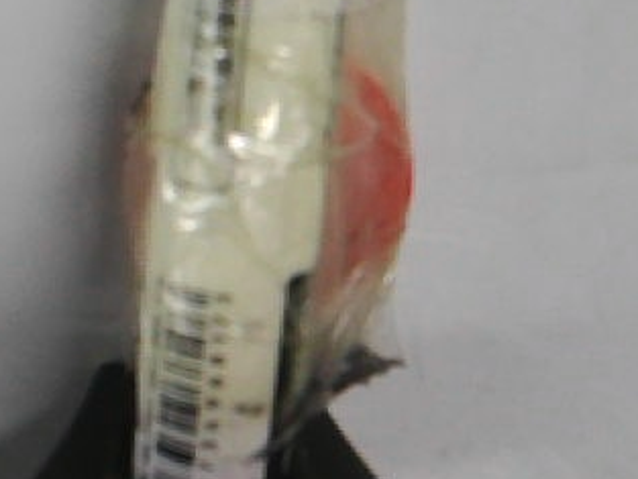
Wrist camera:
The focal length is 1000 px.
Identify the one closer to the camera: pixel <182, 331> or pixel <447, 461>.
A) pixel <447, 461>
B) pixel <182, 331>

B

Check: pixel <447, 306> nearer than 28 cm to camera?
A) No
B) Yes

B

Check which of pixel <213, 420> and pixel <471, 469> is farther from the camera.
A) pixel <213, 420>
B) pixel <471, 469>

B

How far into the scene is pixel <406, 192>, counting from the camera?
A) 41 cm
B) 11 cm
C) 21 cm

B

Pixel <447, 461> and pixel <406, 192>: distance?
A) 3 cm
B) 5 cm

B

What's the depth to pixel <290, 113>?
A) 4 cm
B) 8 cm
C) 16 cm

B

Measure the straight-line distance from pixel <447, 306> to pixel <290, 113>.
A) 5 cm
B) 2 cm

A

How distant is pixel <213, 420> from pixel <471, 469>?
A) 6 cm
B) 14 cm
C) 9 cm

A

